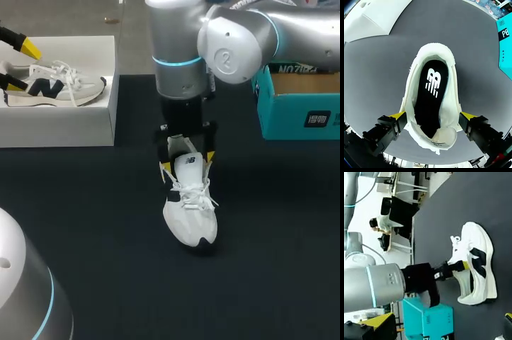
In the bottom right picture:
Is the gap between the camera and point (366, 312) smaller than 1300 mm?
Options: No | Yes
-> No
Is the gap between the camera and point (436, 272) smaller than 220 mm?
Options: No | Yes
-> No
How far apart, point to point, are point (417, 249) and the shoe seen at (475, 270)?
Options: 806 mm | 1357 mm | 284 mm | 479 mm
-> 806 mm
How much distance separates the camera from the shoe seen at (475, 270)?
Options: 433 mm | 701 mm | 1136 mm
-> 433 mm
